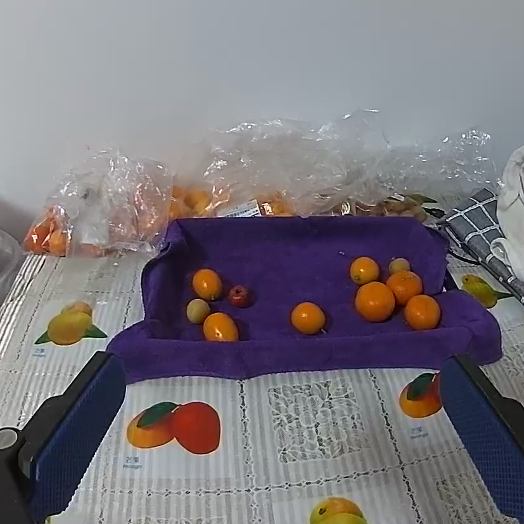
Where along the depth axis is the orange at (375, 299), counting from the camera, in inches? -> 15.3 inches
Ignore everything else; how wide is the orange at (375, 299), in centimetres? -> 4.2 centimetres
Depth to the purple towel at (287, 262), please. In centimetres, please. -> 48.2 centimetres
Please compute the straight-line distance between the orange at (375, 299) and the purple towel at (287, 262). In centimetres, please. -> 13.4 centimetres
